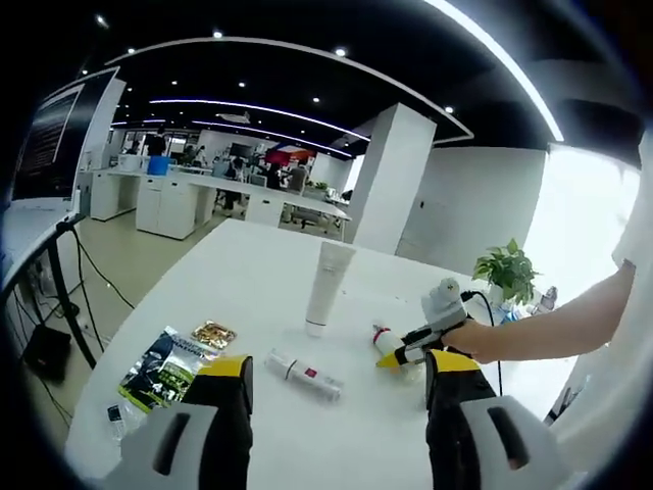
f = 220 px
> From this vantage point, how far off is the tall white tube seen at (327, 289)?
377 millimetres.
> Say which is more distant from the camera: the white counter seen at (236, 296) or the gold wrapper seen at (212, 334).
The white counter.
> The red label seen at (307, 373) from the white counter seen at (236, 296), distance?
254 millimetres.
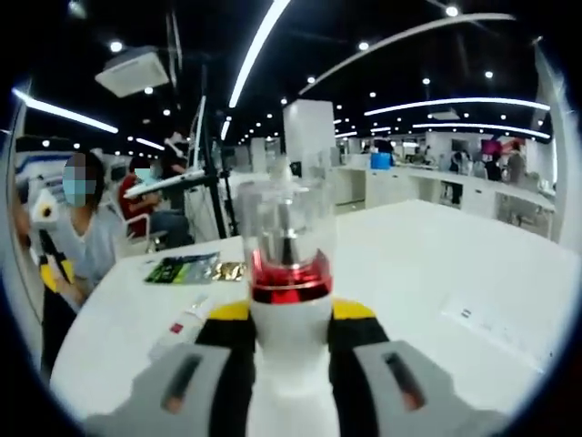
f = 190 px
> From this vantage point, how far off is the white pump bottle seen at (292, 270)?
71 millimetres.
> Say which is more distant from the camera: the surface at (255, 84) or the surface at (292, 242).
The surface at (255, 84).
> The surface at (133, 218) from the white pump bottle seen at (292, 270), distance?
1836 millimetres.
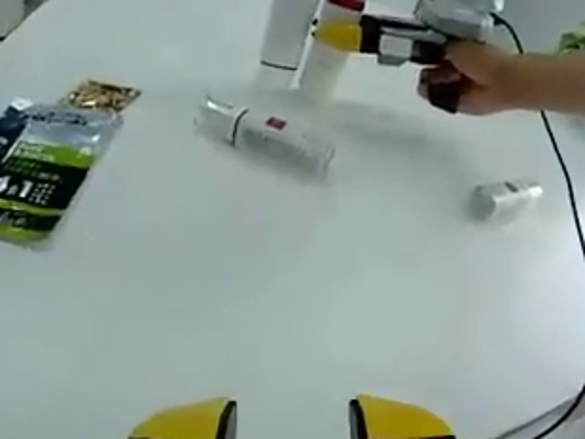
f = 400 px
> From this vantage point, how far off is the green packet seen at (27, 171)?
249 millimetres.
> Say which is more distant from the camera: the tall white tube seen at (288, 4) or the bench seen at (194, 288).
The tall white tube.
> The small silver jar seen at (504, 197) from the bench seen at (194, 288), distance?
298 millimetres.
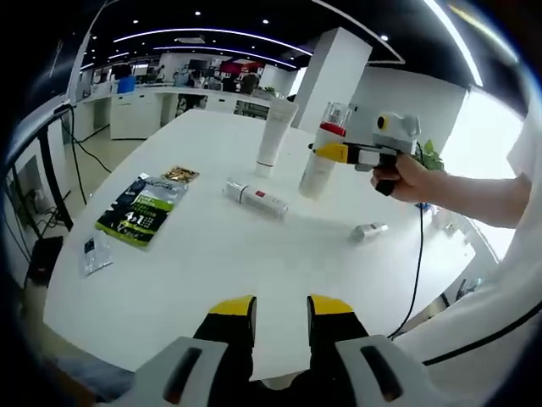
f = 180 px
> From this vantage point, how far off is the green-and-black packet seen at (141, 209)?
221 millimetres.
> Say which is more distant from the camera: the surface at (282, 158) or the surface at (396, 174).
The surface at (282, 158).
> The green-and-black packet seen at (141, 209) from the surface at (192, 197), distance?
94 millimetres.
